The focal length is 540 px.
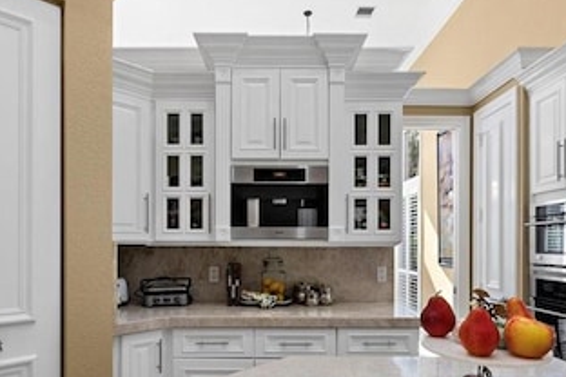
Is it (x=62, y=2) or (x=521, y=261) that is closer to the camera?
(x=62, y=2)

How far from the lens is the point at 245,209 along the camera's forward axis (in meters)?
3.59

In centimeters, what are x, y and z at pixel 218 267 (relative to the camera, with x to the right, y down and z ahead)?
(-48, 60, 393)

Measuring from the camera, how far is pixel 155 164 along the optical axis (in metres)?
3.61

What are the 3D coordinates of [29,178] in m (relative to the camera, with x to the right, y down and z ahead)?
(-1.05, -0.03, 2.23)

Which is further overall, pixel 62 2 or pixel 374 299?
pixel 374 299

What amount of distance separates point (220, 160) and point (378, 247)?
1293 millimetres

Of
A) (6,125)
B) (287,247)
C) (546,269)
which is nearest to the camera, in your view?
(6,125)

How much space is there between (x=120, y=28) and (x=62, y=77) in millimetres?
3627

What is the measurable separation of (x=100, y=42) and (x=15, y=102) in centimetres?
54

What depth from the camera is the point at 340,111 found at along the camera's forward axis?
3.60 meters

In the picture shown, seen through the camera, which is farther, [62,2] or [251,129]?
[251,129]

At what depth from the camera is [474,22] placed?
4783mm

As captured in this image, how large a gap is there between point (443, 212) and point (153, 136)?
304 cm

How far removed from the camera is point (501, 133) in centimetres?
385

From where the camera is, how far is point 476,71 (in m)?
4.82

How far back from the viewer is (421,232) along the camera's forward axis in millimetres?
6413

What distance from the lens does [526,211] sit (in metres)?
3.49

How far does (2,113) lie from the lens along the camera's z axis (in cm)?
218

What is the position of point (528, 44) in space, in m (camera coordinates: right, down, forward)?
(1.71, -0.98, 3.95)

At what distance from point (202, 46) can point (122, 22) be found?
254cm

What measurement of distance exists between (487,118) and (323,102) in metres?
1.35

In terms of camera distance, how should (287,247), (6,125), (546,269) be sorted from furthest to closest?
(287,247)
(546,269)
(6,125)
